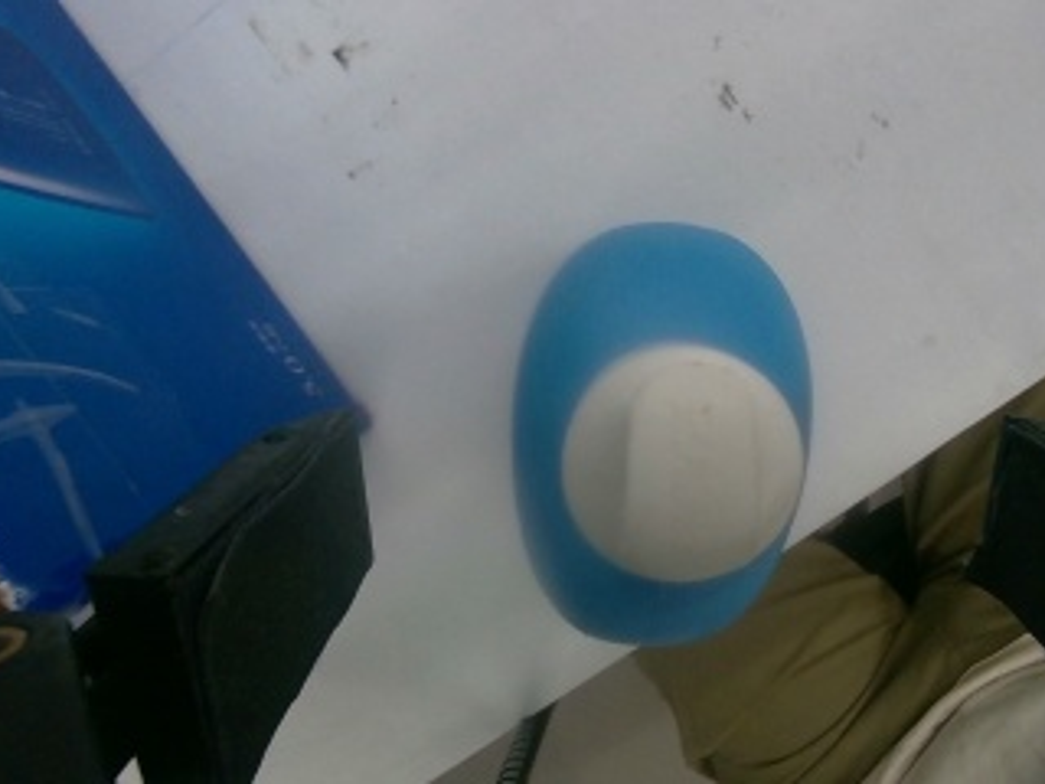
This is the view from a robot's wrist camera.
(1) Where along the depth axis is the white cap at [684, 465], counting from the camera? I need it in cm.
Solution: 9.0 centimetres
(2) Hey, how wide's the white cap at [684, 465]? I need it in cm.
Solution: 3.2 centimetres
